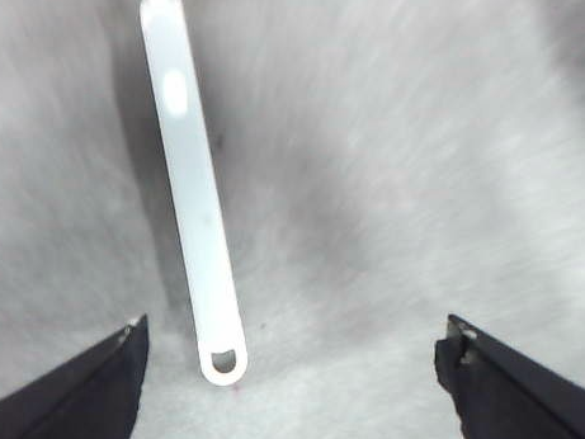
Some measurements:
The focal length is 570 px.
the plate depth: Not in view.
point 402,287 distance from viewpoint: 27.7 centimeters.
the handle z-depth: 24.9 centimeters.
point 578,50 depth value: 33.4 centimeters.
